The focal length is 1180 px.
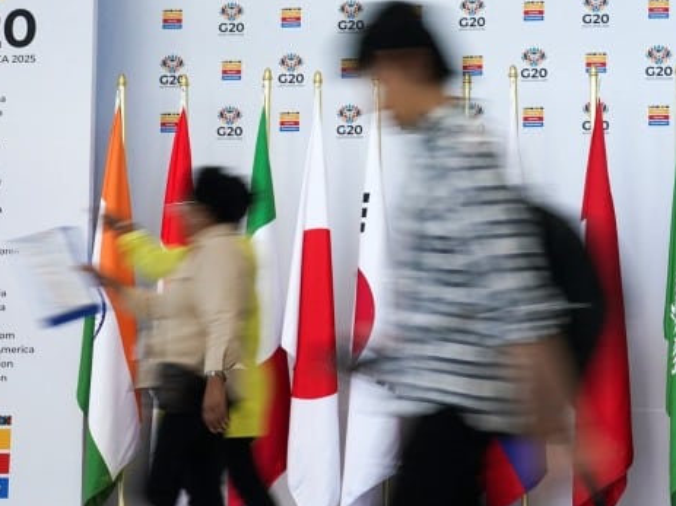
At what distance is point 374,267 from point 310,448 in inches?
34.6

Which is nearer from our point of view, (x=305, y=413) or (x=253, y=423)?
(x=253, y=423)

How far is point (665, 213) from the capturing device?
5.76 metres

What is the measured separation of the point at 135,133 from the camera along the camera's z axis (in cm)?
600

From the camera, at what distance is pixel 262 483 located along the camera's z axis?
143 inches

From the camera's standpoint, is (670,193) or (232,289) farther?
(670,193)

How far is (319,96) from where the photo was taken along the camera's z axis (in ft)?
18.5

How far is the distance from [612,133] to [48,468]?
3.17 meters

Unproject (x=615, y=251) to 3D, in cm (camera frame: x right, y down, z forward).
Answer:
(124, -1, 525)

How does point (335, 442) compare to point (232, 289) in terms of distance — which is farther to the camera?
point (335, 442)

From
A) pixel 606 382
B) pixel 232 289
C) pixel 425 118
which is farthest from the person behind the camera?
pixel 606 382

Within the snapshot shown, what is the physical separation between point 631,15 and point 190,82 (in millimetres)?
2237

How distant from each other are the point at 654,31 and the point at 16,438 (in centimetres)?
368

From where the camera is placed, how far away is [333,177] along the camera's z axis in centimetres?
588

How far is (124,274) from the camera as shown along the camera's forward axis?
5.18 meters

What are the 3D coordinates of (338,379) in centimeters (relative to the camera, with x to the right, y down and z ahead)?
(0, 61, 562)

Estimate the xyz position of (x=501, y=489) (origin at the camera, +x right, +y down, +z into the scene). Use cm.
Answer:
(73, 106, 527)

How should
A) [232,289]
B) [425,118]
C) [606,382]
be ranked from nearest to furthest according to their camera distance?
[425,118] → [232,289] → [606,382]

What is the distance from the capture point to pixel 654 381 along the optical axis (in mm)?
5649

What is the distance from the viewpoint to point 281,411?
18.1 feet

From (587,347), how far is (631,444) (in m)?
3.42

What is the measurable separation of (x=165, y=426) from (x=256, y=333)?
40 centimetres

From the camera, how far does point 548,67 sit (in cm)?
587
